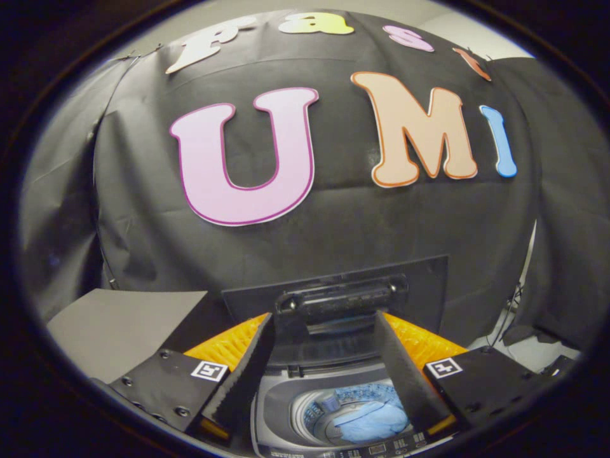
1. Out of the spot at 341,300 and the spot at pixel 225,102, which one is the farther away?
spot at pixel 225,102
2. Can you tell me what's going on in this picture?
A fisheye view shows a two-fingered gripper with black and orange jaws in front of an open top-loading washing machine with blue fabric inside, and a black backdrop behind it carries colorful cut-out letters.
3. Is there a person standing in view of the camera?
No, nobody can be seen.
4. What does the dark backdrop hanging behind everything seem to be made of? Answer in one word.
Fabric
